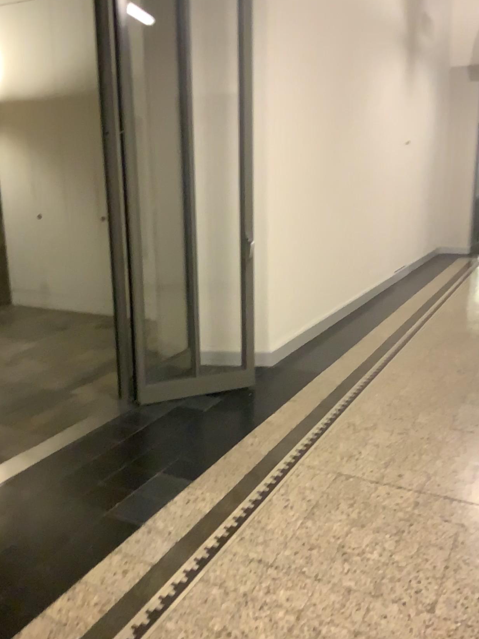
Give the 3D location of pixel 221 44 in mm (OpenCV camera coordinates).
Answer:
(-122, -1899, 4226)

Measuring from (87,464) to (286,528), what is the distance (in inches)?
44.0

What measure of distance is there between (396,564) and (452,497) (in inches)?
24.1

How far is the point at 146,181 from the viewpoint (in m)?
4.67

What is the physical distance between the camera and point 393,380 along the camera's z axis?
4342 mm

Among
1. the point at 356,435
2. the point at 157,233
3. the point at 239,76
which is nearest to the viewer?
the point at 356,435

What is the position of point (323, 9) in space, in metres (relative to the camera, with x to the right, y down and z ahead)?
(0.66, -2.42, 4.77)

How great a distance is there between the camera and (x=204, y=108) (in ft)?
14.3

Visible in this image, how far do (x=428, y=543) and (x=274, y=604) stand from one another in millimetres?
728

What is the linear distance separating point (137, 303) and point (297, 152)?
1.70 m

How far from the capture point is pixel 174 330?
473cm

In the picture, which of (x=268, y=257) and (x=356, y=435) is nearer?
(x=356, y=435)

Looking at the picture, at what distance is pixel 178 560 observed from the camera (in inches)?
93.8

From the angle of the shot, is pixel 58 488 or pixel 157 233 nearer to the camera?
pixel 58 488

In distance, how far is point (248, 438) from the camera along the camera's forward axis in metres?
3.44

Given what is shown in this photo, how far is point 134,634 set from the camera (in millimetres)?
2017

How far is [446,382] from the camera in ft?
14.0

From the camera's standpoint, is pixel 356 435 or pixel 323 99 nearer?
pixel 356 435

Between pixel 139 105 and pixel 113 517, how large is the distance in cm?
304

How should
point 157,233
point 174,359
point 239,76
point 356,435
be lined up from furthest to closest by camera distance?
1. point 157,233
2. point 174,359
3. point 239,76
4. point 356,435

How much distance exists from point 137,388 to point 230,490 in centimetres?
131

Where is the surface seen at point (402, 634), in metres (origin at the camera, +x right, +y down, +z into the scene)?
(0.53, 1.02, 2.02)

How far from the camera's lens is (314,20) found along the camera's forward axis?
468 centimetres
